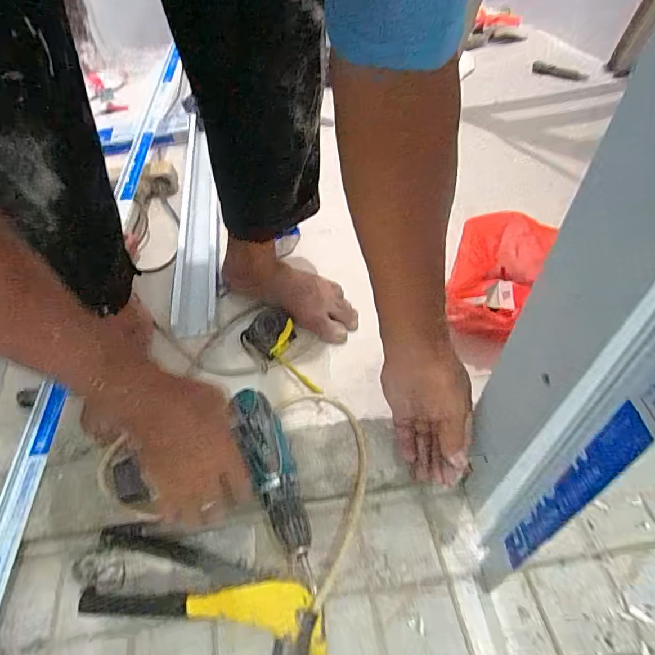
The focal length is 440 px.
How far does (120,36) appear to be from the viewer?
4.440 ft

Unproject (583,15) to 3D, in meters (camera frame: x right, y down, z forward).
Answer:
(0.729, -0.902, 1.278)

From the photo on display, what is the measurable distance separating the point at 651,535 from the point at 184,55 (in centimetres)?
78.6

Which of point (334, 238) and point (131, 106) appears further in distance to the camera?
point (131, 106)

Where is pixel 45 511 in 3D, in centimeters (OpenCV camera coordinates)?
(-33.2, 21.3, 50.2)

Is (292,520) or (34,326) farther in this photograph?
(292,520)

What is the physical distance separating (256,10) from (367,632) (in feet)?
2.184

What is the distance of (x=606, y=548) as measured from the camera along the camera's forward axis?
0.530 meters

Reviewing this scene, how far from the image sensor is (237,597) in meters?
0.459

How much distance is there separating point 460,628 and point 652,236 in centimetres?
42.1

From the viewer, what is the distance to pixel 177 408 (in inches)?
15.78

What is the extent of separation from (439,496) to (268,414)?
0.229 m

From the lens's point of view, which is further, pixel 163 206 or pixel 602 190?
pixel 163 206

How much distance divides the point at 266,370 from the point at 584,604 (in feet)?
1.496

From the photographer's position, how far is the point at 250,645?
0.459 m

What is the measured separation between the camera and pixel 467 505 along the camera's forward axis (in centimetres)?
55.5

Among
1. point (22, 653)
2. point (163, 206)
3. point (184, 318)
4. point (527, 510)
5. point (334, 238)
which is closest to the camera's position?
point (527, 510)

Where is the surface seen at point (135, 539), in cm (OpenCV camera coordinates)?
(-21.9, 23.8, 49.6)

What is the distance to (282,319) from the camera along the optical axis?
0.703 meters

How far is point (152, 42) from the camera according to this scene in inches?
55.14

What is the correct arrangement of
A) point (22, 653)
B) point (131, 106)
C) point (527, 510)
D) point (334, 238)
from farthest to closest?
point (131, 106) > point (334, 238) > point (22, 653) > point (527, 510)

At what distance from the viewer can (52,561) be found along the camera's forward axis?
49.4cm

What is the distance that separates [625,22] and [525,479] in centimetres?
139.4
